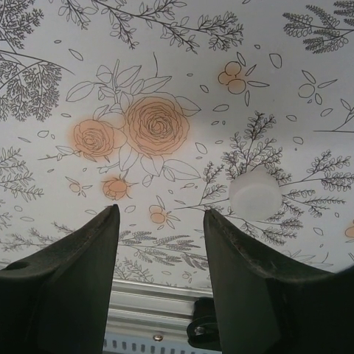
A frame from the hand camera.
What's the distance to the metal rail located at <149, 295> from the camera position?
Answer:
10.5 in
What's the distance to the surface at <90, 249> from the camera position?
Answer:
3.6 in
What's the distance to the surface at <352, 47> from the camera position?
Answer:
5.7 in
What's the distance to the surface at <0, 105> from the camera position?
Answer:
6.8 in
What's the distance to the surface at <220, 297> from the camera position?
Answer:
4.1 in
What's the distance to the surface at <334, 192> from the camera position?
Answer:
7.5 in
